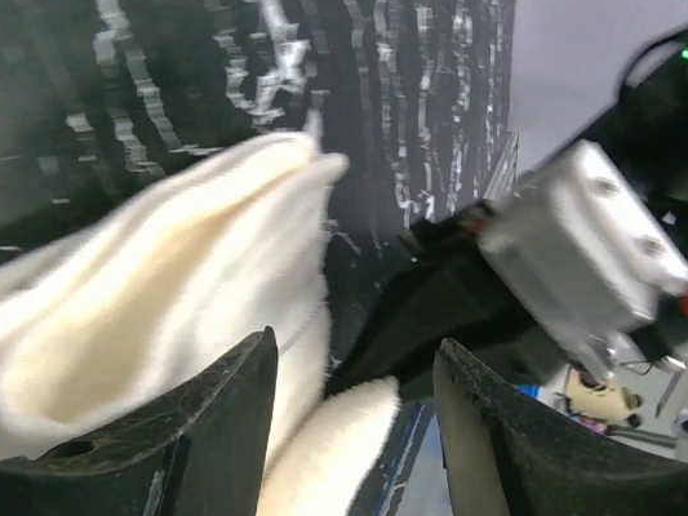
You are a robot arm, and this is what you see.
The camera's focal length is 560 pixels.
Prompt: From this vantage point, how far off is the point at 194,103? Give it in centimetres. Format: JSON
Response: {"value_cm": 16.6}

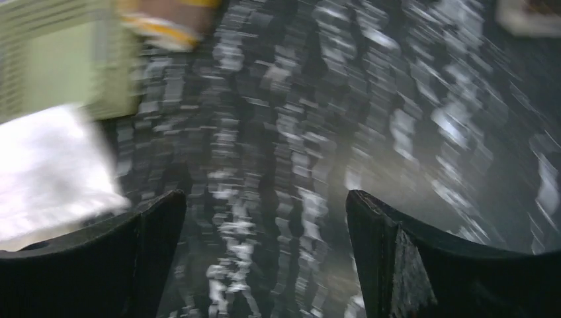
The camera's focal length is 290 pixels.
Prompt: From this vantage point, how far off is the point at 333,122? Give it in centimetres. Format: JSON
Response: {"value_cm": 36.9}

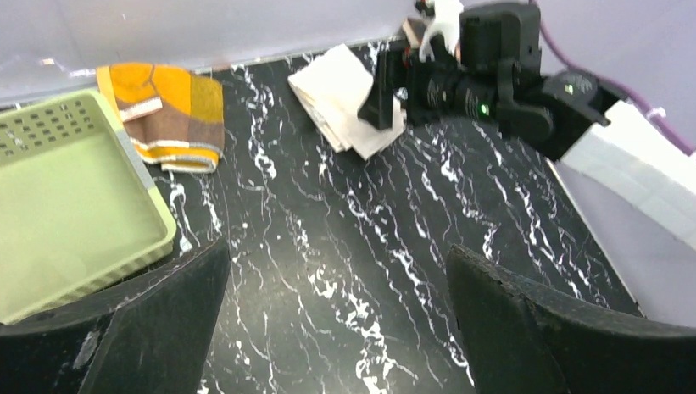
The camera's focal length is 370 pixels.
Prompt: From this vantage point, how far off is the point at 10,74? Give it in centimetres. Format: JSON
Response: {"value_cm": 45.5}

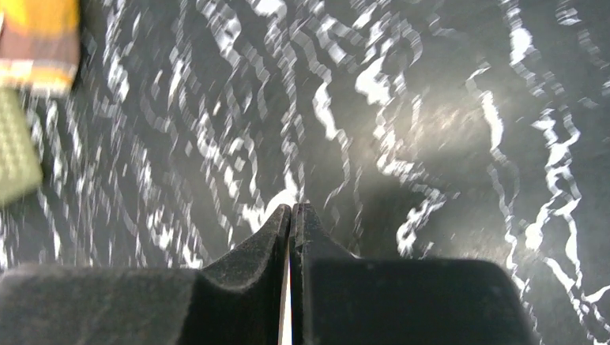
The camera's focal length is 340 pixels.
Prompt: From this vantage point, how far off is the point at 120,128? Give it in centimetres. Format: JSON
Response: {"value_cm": 43.2}

